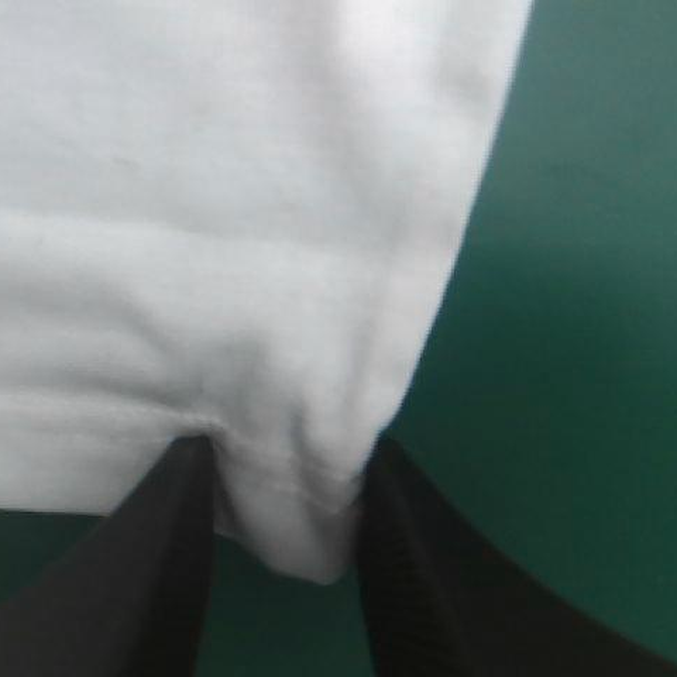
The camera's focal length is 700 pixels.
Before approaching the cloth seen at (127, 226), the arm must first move 25 millimetres to the left and 47 millimetres up.
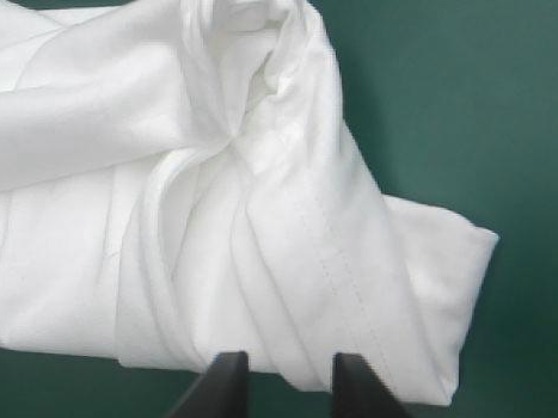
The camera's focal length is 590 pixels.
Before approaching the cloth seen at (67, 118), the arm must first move 75 millimetres to the left and 40 millimetres up.
